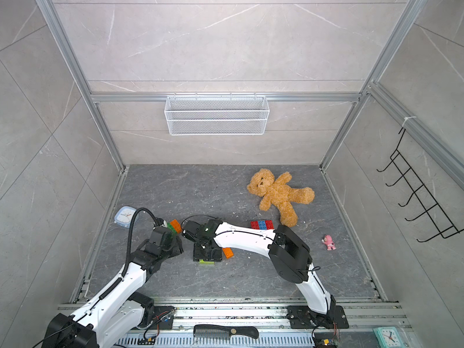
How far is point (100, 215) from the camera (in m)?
1.081
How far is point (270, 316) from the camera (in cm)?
76.4
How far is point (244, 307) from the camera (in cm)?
78.5
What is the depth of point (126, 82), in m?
0.900
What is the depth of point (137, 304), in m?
0.638
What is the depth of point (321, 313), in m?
0.626
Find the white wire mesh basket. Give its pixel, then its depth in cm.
(245, 117), 90.0 cm
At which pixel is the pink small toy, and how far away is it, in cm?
(327, 239), 91.6 cm
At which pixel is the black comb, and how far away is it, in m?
(200, 330), 0.727 m
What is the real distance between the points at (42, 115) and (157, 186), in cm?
56.8
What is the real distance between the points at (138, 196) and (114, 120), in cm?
39.3
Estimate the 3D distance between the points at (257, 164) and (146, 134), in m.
0.642
